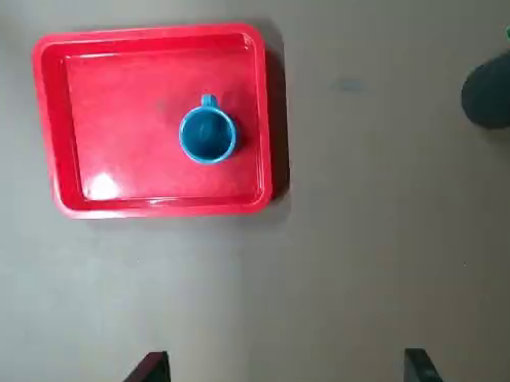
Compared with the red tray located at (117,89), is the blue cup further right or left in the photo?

right

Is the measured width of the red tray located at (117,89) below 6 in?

no

